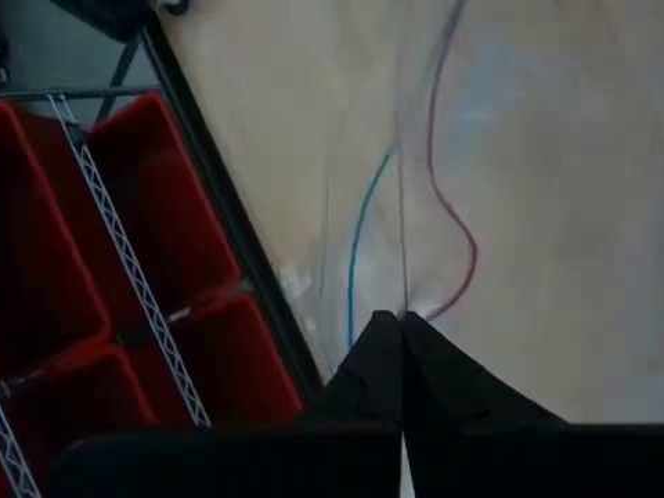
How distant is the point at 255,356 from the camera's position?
4.134ft

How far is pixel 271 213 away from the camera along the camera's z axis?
0.433 metres

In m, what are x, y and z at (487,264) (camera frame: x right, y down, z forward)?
(0.102, 0.010, 0.287)

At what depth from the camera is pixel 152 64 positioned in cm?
47.0

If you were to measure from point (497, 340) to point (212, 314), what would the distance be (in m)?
1.034

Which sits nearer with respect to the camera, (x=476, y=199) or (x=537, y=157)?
(x=537, y=157)

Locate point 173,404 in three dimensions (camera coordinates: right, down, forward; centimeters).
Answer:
(-36.3, 35.9, 105.2)

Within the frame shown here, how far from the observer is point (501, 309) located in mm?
289

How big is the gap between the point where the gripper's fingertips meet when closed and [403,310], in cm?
24.2

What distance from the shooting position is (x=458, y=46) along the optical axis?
259 mm

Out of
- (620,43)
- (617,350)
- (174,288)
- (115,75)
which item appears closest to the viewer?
(620,43)

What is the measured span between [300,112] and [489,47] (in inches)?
6.50

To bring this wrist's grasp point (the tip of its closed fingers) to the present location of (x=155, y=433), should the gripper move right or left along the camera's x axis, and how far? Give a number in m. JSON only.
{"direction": "left", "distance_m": 0.032}

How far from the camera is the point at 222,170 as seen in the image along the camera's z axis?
0.463m

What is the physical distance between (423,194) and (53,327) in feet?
3.634

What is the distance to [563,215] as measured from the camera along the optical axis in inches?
9.60

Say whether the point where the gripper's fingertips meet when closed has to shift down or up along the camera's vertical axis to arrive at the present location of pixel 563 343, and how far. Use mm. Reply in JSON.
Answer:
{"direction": "down", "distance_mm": 38}

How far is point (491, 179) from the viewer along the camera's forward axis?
268 millimetres

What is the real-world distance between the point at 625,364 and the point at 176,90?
0.455m

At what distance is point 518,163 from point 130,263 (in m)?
1.015

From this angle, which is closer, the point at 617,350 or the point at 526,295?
the point at 617,350

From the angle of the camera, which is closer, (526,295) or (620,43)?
(620,43)

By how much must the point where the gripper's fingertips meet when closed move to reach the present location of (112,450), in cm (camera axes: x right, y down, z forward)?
(-3.5, -0.4, -7.2)

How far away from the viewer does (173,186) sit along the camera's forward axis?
1.335m

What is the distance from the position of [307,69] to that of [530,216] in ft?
0.662

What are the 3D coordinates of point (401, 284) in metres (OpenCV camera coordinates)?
(0.054, 0.027, 0.341)

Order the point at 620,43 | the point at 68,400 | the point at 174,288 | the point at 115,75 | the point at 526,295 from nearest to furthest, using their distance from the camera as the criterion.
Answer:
the point at 620,43
the point at 526,295
the point at 68,400
the point at 174,288
the point at 115,75
